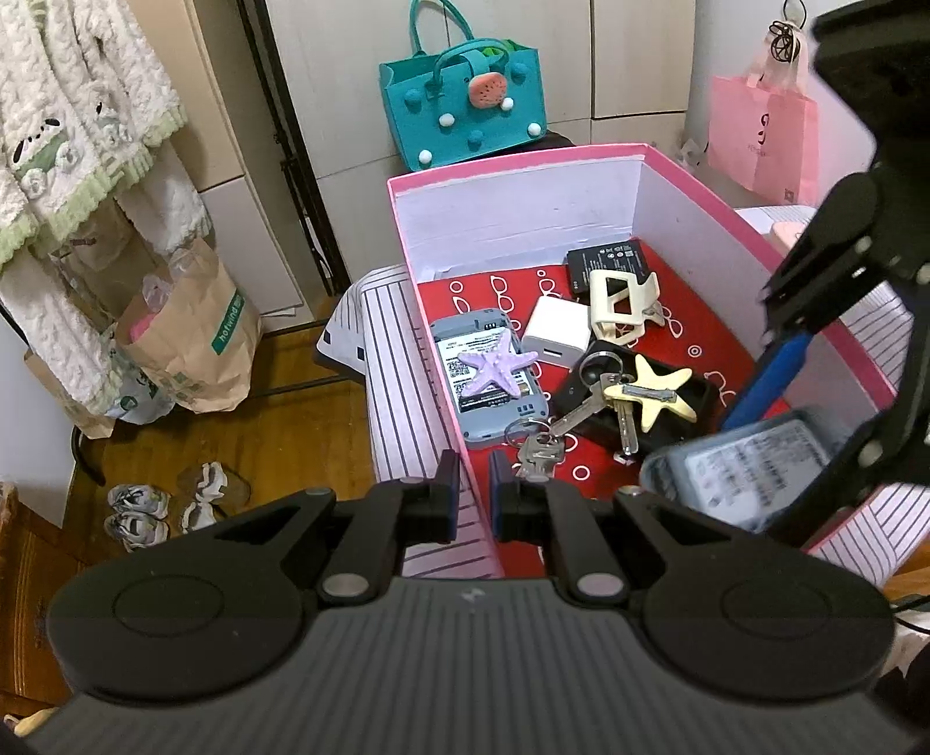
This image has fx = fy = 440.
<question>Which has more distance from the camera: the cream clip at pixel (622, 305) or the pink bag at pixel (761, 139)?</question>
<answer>The pink bag</answer>
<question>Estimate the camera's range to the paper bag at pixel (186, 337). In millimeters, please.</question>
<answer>791 mm</answer>
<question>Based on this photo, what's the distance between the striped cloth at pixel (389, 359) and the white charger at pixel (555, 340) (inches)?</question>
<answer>4.9 in</answer>
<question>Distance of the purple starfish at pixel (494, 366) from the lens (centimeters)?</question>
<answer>27.1 cm</answer>
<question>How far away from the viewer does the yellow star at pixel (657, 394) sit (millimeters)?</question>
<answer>225 mm</answer>
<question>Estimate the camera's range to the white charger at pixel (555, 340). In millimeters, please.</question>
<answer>280 mm</answer>
